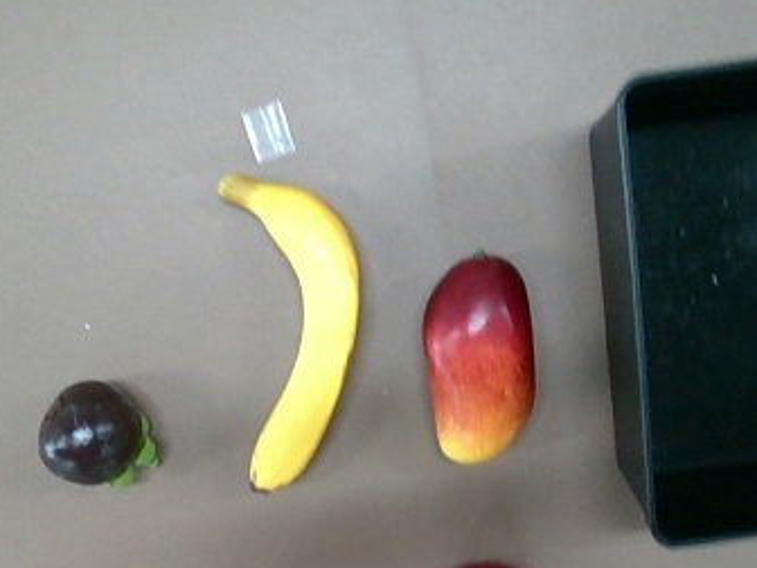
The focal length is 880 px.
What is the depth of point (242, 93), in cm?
51.3
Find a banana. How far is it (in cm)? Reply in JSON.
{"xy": [296, 219], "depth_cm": 50.1}
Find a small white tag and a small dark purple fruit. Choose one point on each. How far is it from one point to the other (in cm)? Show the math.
Small white tag: pixel (266, 125), depth ≈ 51.6 cm
Small dark purple fruit: pixel (98, 438), depth ≈ 50.7 cm
Gap across the image ≈ 20.9 cm
Depth gap = 51.6 - 50.7 = 0.9 cm
Straight-line distance = √(gap across the image² + depth gap²) = √(20.9² + 0.9²) = 20.9 cm
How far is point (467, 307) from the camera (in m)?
0.484
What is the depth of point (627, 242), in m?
0.435
